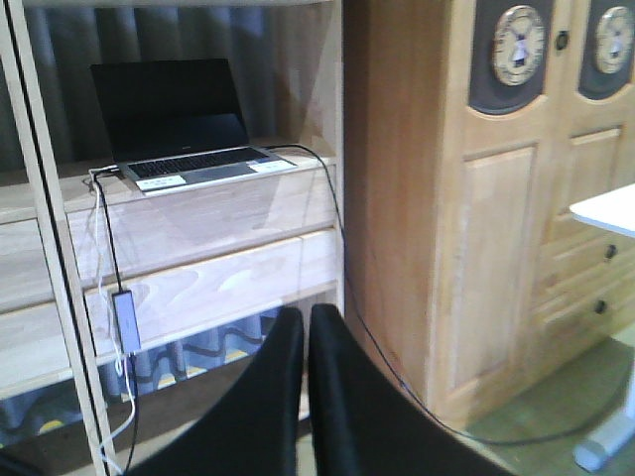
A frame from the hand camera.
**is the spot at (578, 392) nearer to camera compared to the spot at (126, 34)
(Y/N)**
N

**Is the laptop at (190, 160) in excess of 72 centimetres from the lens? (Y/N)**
Y

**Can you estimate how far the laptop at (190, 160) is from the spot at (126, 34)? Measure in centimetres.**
Straight line: 36.0 centimetres.

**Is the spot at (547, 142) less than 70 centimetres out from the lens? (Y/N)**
N

